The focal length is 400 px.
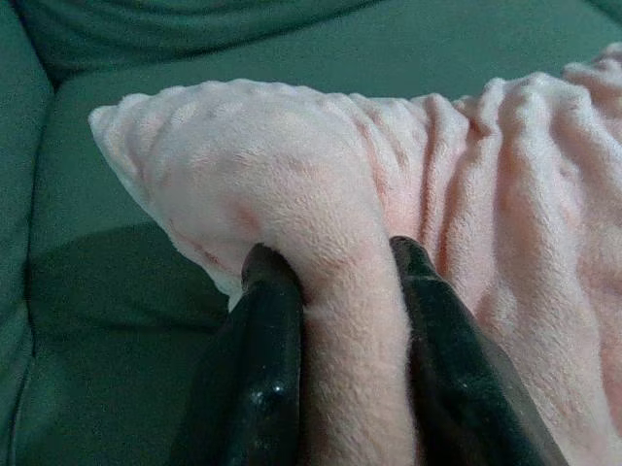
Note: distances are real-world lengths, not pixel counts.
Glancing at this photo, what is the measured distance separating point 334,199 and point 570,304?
0.060m

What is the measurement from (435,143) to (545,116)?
4.3 cm

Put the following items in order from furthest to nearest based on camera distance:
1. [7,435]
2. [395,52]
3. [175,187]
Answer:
[395,52] > [7,435] > [175,187]

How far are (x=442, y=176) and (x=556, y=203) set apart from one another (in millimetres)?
35

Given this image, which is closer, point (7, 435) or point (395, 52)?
point (7, 435)

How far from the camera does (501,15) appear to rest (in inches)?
14.60

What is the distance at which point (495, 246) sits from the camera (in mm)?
111

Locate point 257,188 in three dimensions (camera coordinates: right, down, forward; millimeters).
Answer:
(-12, -9, 84)

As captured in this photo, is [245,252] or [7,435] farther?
[7,435]

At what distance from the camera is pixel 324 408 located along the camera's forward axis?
60mm

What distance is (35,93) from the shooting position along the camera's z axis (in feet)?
1.174

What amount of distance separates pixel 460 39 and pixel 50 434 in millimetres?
434

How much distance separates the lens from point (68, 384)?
0.809 feet

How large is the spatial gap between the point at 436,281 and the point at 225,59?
37.2 cm

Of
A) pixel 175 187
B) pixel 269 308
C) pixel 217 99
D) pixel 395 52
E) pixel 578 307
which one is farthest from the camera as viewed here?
pixel 395 52

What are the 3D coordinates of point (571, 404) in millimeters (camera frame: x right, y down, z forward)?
(49, 33, 74)

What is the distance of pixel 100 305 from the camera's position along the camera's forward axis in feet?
0.868

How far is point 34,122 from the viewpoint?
0.346 meters

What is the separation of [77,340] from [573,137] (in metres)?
0.294

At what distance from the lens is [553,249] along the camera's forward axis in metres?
0.098

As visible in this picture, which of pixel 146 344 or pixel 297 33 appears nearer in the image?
pixel 146 344

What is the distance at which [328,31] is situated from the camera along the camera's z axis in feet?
1.256

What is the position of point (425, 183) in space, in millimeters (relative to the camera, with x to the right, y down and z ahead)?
(38, -16, 134)
